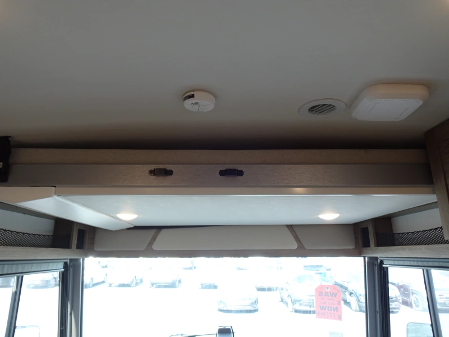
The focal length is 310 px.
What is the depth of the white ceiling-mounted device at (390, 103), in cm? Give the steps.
Edge pixels: (353, 103), (423, 102)
True size ≈ 23.2 cm
Size in pixels = √((423 − 353)² + (103 − 102)²) = 70 px
Distance = focal length × true size / size in pixels = 310 × 23.2 / 70 = 102.7 cm
